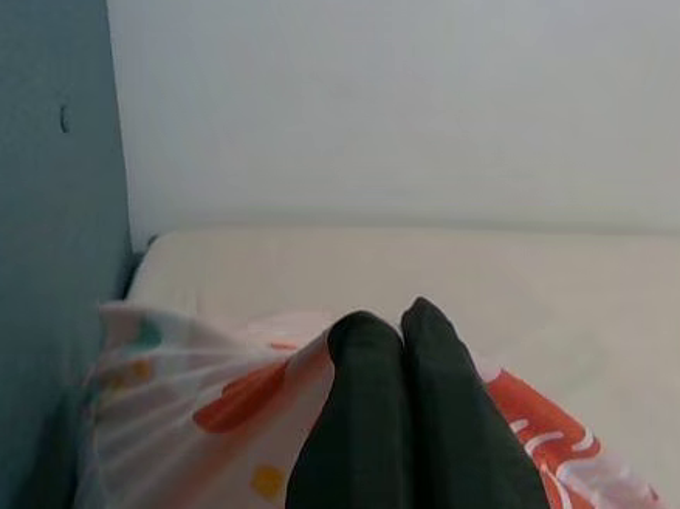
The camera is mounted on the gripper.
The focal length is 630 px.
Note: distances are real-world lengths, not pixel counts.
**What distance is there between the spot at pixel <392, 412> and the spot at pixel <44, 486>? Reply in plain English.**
roughly 439 millimetres

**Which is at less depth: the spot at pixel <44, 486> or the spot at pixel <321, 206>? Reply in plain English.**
The spot at pixel <44, 486> is nearer the lens.

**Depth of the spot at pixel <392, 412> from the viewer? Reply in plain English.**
75 millimetres, roughly.

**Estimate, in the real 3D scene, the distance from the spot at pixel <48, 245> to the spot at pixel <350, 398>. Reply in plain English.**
roughly 446 millimetres

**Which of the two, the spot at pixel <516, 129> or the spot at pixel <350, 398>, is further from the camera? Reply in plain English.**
The spot at pixel <516, 129>, I'd say.

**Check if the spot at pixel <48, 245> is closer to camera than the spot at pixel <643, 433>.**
Yes.

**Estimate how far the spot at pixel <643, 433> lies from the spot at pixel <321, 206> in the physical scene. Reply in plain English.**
Looks like 464 millimetres.

